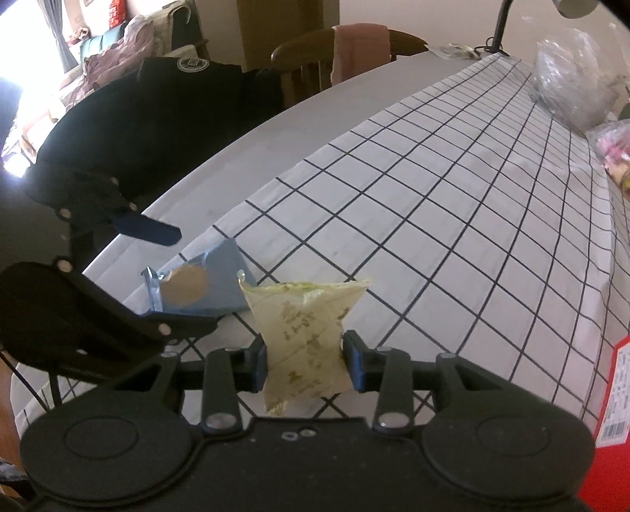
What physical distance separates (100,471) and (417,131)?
1.262 feet

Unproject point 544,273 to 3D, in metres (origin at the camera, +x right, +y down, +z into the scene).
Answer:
(0.212, 0.004, 0.203)

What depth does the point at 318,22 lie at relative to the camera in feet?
6.003

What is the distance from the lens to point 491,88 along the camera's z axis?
418 mm

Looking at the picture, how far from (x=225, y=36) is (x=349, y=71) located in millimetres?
1444

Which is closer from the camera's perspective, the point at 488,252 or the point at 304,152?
the point at 488,252

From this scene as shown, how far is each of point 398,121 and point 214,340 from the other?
0.323 metres

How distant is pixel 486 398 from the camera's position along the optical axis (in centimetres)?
5.7

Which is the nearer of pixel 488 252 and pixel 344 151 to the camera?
pixel 488 252

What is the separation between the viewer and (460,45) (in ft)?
1.852

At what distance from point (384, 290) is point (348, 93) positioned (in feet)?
1.049

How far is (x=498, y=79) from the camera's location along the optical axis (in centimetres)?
45.1

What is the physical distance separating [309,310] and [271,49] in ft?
7.735

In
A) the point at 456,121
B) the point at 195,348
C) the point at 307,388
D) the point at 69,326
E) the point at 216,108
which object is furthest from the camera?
the point at 216,108

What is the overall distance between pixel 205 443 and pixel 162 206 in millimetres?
269

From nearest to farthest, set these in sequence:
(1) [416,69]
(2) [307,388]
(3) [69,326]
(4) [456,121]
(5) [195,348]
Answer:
(3) [69,326]
(2) [307,388]
(5) [195,348]
(4) [456,121]
(1) [416,69]

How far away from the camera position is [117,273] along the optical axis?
0.224 meters

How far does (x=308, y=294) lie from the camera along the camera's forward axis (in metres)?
0.129

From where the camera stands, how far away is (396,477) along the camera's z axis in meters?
0.040

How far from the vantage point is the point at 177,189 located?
10.89 inches

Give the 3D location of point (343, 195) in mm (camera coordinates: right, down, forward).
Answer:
(29, -65, 255)

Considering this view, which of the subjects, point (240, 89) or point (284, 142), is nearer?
point (284, 142)

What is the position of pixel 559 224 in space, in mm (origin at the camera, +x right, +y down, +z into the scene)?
(272, -48, 231)
